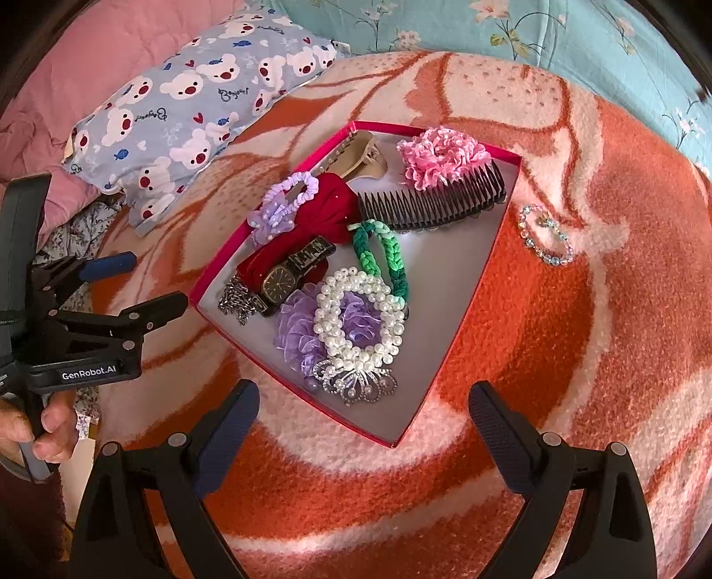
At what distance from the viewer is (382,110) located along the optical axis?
32.8 cm

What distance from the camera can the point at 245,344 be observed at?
0.210m

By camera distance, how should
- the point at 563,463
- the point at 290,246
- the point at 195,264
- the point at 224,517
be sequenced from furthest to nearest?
the point at 195,264, the point at 290,246, the point at 224,517, the point at 563,463

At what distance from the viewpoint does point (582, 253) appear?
202 millimetres

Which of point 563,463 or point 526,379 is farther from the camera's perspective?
point 526,379

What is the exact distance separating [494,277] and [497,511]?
17.2 cm

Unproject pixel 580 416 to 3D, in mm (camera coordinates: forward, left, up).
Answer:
(132, -150, -76)

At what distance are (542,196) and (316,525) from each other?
0.361m

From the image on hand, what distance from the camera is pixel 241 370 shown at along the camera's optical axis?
19.7 cm

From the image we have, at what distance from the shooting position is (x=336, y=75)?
398 millimetres

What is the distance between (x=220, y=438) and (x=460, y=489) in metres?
0.145

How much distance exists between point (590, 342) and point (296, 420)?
0.759 ft

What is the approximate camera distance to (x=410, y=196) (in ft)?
0.762

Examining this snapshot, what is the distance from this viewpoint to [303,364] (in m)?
0.167

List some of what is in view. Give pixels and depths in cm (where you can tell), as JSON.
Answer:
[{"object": "pink scrunchie", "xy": [441, 154], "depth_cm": 23.3}, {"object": "green braided band", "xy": [377, 254]}, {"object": "dark comb", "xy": [431, 201], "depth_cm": 22.3}, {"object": "wristwatch", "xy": [280, 278], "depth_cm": 21.0}, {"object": "pink quilt", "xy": [89, 66]}, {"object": "pale beaded bracelet", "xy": [546, 237]}]

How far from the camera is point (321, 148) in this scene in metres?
0.278

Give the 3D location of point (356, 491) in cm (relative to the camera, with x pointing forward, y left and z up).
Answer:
(14.8, 0.3, -11.9)

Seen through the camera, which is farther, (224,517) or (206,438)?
(224,517)
